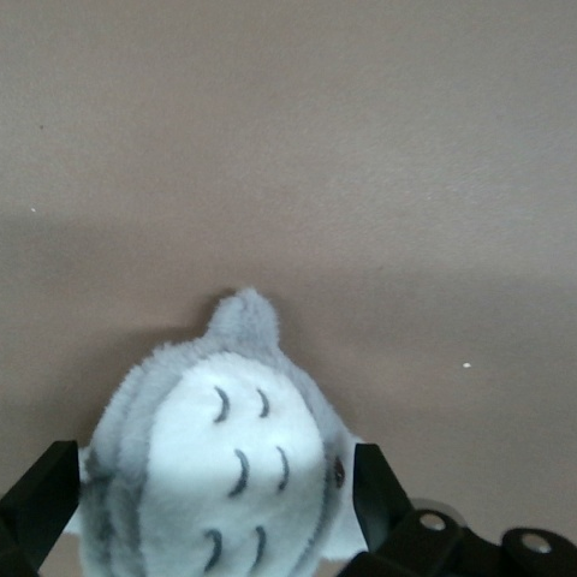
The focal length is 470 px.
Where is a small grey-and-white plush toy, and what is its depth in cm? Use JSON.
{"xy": [219, 456], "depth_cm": 13.0}
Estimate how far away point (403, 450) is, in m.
0.192
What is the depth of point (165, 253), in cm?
16.9
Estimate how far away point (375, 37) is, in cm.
16.6
